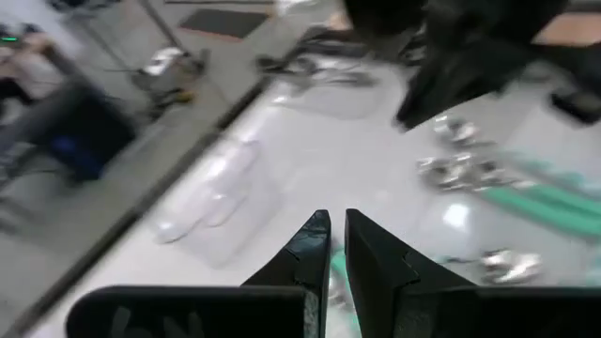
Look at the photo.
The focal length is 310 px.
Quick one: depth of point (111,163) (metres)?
2.343 m

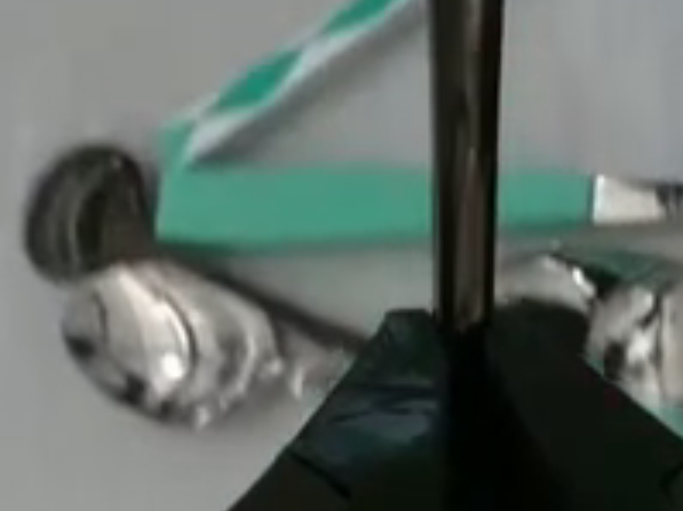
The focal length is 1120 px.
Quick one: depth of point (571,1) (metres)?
0.245 m

